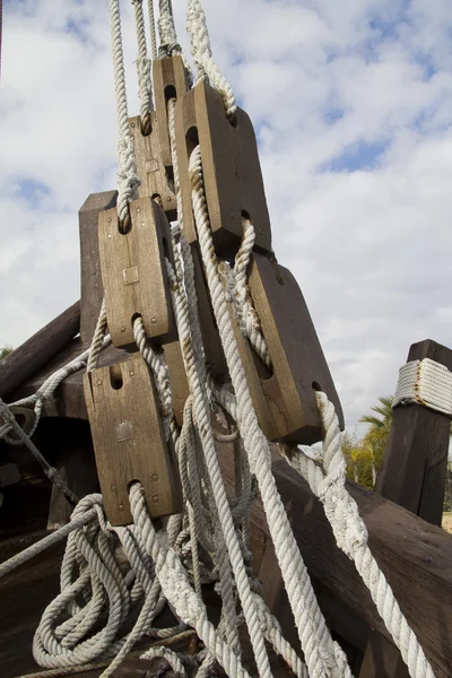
[INFO] the wooden pulley block at pixel <286, 357> distance from viewpoint: 4.4 feet.
[INFO] the spot at pixel <135, 209> distance from viewpoint: 4.8 feet.
[INFO] the spot at pixel <262, 298> distance from viewpoint: 4.5 feet.
[INFO] the spot at pixel <242, 227> distance from viewpoint: 4.7 feet.
[INFO] the spot at pixel <290, 415> distance from viewpoint: 4.3 feet.
[INFO] spatial distance the spot at pixel <135, 209> to the wooden pulley block at pixel <286, 357>: 1.4 feet.
